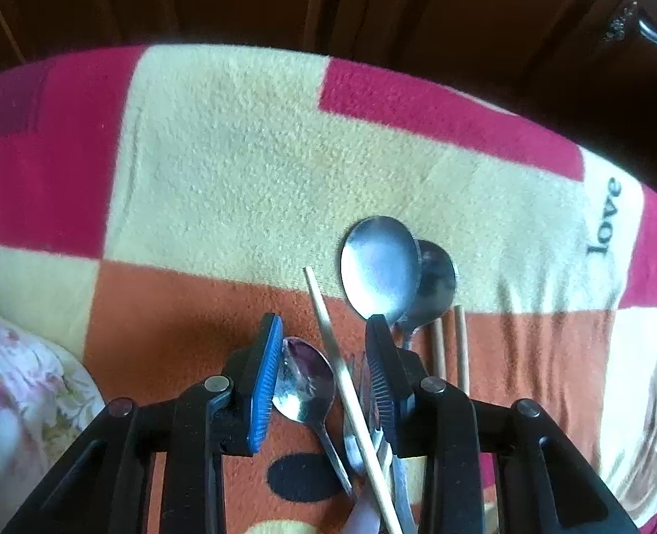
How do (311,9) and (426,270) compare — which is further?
(311,9)

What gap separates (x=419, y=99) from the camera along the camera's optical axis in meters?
0.133

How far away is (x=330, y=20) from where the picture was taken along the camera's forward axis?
0.424 metres

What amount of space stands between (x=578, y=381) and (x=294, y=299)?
0.198 metres

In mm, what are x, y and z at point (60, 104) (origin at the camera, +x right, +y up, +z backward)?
(-146, 86, -114)

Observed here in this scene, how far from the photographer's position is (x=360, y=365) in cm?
14.7

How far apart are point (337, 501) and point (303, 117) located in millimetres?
180

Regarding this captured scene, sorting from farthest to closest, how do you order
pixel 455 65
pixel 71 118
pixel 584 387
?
pixel 455 65
pixel 584 387
pixel 71 118

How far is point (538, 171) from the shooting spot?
14.5 centimetres

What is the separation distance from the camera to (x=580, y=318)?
17.0cm

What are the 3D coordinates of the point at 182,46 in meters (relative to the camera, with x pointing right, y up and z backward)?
(-0.071, 0.107, -0.120)

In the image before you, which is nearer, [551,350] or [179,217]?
[179,217]

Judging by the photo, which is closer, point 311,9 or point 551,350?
point 551,350

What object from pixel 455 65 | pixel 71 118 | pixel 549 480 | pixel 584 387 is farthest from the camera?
pixel 455 65

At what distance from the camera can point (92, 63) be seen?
111 millimetres

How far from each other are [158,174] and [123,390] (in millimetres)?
105

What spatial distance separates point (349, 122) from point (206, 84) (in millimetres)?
68

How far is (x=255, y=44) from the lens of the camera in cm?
47.8

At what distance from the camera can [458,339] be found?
0.157m

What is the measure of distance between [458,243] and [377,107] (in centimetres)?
7.8

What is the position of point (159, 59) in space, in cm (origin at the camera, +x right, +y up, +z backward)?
(-8.1, 9.9, -11.7)

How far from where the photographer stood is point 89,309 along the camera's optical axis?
132 mm
